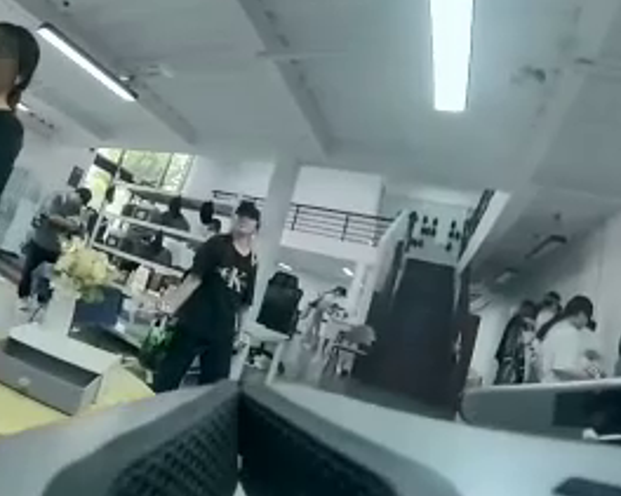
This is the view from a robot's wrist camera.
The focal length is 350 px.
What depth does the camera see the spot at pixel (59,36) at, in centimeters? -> Somewhere near 212.4 cm.
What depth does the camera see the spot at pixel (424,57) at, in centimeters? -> Somewhere near 230.5 cm.
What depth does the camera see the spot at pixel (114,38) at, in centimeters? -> Somewhere near 264.4 cm.
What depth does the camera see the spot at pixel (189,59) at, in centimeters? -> Somewhere near 285.9 cm.
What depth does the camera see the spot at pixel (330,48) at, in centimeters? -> Somewhere near 240.6 cm.
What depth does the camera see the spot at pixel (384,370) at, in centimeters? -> Somewhere near 538.3 cm.
